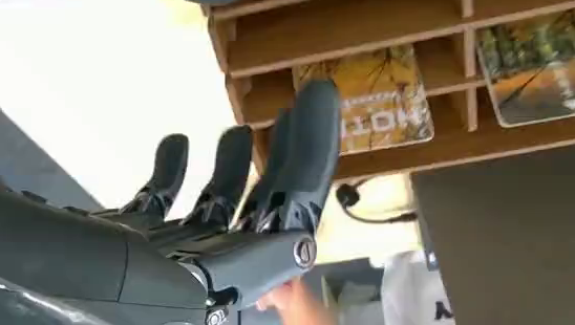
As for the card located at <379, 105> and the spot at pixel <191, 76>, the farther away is the spot at pixel <191, 76>.
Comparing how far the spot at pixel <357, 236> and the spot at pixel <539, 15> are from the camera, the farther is the spot at pixel <357, 236>.
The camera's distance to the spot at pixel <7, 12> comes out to 27.8 centimetres.
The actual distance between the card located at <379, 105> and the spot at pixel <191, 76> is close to 18.9 centimetres.
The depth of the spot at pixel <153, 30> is 29.9 centimetres.
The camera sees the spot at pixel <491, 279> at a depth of 32.2 centimetres.
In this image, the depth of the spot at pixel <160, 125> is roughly 37.7 centimetres.
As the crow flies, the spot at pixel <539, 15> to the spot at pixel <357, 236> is 41.2 centimetres.
